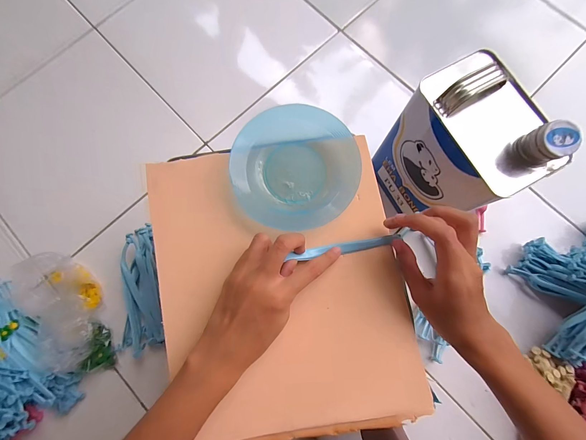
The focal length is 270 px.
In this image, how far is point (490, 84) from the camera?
0.300 meters

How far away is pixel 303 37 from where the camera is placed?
3.601ft

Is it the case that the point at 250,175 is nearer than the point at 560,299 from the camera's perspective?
Yes

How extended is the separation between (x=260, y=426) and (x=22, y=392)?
0.424 metres

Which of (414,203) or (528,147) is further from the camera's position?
(414,203)

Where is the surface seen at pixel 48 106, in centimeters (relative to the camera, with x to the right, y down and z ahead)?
(-69.5, -32.3, 77.7)

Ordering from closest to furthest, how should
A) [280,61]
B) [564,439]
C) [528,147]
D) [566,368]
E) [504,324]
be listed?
1. [564,439]
2. [528,147]
3. [566,368]
4. [504,324]
5. [280,61]

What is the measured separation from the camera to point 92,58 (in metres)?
0.869

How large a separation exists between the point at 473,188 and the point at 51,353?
66.6cm

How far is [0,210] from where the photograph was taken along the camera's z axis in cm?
53.9

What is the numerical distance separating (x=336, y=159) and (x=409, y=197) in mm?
232

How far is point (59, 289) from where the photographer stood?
1.490ft

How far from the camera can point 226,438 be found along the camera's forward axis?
0.804ft

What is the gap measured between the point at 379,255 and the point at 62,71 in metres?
1.041

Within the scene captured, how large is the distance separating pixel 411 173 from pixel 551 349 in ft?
1.233

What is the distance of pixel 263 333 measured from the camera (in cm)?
22.9

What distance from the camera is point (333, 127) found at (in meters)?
0.284

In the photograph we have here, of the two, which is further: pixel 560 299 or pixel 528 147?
pixel 560 299

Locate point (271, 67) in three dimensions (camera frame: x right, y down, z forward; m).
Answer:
(-0.090, -0.644, 1.153)

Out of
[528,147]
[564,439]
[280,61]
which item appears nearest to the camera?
[564,439]

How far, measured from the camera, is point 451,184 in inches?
13.90

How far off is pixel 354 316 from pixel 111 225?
0.505m

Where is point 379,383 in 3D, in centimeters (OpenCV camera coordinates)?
(7.9, 15.1, 25.2)
